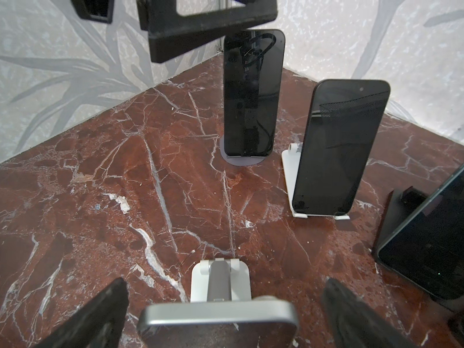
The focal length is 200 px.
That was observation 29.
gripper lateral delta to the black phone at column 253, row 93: right 4 cm
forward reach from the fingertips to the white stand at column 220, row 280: 6 cm
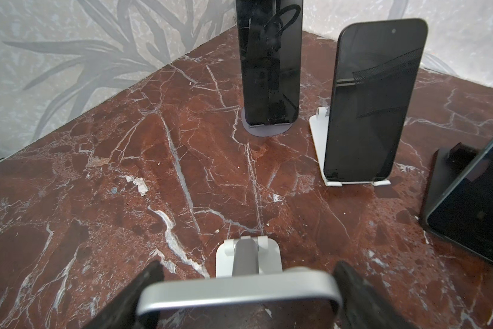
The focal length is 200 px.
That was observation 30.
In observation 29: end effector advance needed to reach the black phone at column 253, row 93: 21 cm
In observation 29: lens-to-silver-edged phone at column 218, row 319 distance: 8 cm
